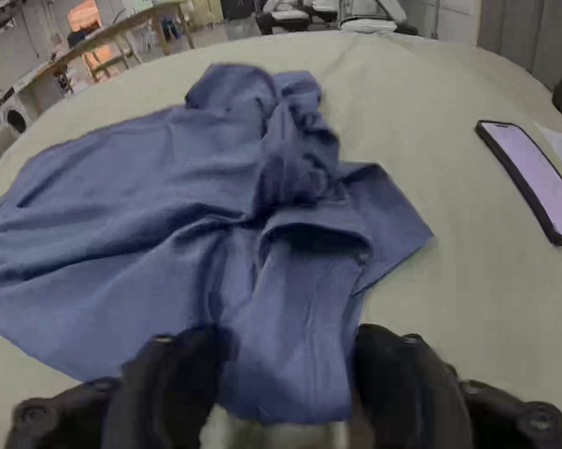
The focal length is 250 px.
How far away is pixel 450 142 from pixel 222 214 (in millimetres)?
223

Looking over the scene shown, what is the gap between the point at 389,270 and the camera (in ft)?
0.404

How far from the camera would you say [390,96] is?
0.812 ft

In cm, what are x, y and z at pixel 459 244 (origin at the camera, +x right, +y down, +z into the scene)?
(10.9, 1.3, 12.4)

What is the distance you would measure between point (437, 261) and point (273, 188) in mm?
122

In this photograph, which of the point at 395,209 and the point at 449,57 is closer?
the point at 395,209

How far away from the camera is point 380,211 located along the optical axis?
5.86 inches

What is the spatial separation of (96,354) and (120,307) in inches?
2.68

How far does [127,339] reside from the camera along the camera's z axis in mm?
156

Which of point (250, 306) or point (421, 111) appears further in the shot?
point (421, 111)

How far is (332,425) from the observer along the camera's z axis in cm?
8.2

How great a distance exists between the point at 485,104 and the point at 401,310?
1.049 ft

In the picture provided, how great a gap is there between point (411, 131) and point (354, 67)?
0.674 ft

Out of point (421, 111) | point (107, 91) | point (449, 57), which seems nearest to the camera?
point (421, 111)

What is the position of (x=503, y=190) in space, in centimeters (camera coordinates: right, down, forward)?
(18.0, -2.8, 14.4)

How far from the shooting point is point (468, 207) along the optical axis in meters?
0.140

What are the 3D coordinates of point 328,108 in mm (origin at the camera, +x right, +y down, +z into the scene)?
(49, -122, 237)

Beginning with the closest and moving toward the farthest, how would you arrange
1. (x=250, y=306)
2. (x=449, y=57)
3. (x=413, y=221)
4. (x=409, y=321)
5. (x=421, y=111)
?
1. (x=409, y=321)
2. (x=413, y=221)
3. (x=250, y=306)
4. (x=421, y=111)
5. (x=449, y=57)

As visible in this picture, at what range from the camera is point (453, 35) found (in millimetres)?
1654

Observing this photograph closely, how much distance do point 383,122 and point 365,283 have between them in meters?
0.166

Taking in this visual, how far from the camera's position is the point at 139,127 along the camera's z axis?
256mm

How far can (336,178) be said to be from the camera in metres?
0.165

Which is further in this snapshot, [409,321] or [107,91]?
[107,91]
